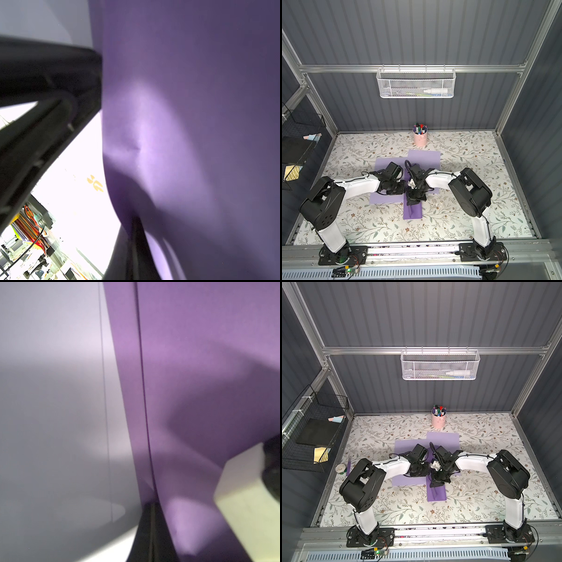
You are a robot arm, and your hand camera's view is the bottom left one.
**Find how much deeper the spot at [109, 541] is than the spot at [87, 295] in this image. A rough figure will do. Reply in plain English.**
Just about 1 in.

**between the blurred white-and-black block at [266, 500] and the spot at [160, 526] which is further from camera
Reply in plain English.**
Farther: the spot at [160, 526]

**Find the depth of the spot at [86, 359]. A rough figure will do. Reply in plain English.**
Depth: 3 in.

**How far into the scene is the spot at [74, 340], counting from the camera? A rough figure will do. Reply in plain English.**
Somewhere near 3 in.

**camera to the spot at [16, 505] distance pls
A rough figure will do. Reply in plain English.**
Roughly 3 in from the viewpoint.

